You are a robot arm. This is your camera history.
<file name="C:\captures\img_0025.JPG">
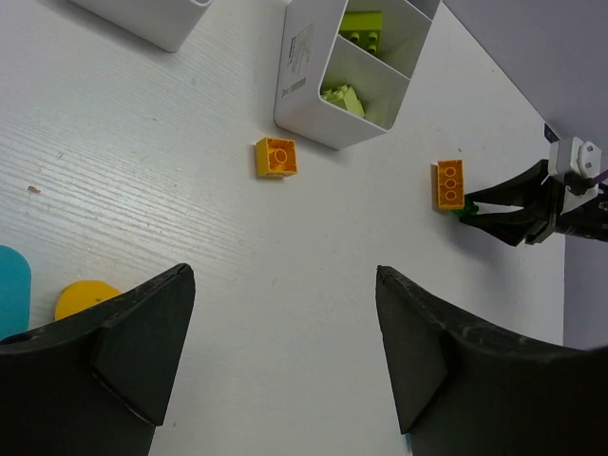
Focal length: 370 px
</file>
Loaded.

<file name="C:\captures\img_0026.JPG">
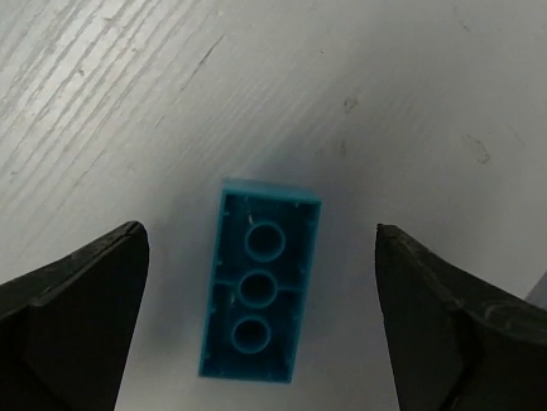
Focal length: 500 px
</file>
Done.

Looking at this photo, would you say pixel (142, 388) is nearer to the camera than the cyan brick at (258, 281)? No.
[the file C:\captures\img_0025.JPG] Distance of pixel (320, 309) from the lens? 376 millimeters.
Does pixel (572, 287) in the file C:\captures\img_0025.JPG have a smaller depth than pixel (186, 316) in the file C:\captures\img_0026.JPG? No.
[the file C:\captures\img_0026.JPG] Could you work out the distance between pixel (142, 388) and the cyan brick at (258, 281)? 66 millimeters.
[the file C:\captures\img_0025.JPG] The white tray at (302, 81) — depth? 329 millimeters.
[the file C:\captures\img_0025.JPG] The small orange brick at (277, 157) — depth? 348 millimeters.
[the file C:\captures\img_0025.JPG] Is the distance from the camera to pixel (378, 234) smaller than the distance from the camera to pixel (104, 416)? No.
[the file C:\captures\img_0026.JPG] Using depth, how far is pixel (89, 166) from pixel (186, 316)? 64 millimeters.
